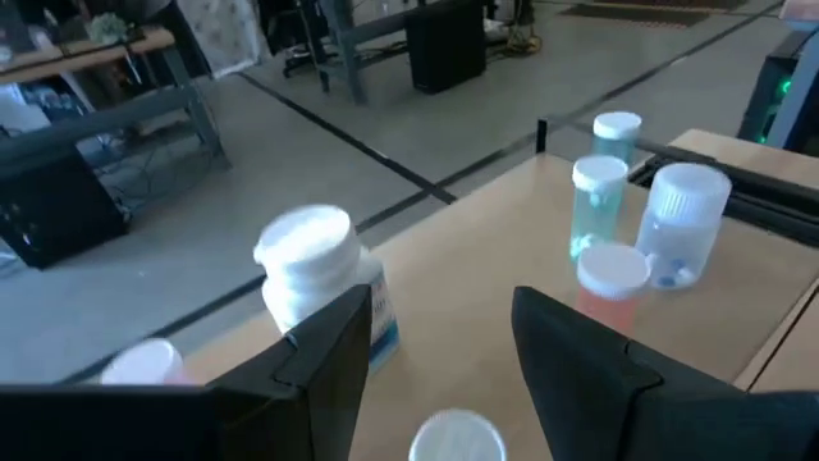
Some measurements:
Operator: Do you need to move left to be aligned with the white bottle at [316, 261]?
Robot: Yes.
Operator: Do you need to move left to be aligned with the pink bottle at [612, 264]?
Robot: No.
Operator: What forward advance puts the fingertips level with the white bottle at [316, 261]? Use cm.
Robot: 4.7cm.
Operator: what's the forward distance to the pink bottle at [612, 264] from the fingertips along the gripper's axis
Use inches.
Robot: Estimated 2.0in.
